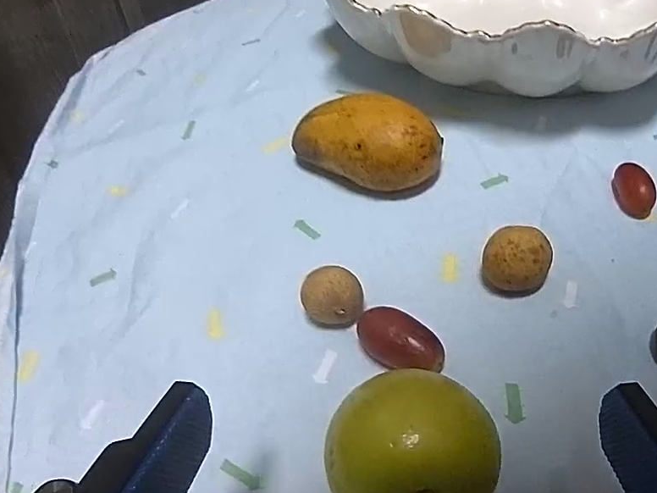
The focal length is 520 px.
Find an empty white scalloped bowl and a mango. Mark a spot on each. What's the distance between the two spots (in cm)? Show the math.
Empty white scalloped bowl: pixel (519, 6), depth ≈ 36.1 cm
Mango: pixel (368, 152), depth ≈ 22.1 cm
Difference in the image plane ≈ 17.6 cm
Depth difference = 36.1 - 22.1 = 14.0 cm
Distance = sqrt(difference in the image plane^2 + depth difference^2) = sqrt(17.6^2 + 14.0^2) = 22.5 cm
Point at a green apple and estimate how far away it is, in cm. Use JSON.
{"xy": [411, 458], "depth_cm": 11.3}
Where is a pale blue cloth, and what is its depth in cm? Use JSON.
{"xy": [155, 210], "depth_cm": 24.2}
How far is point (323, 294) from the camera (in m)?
0.18
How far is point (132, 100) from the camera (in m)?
0.32
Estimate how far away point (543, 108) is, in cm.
27.4
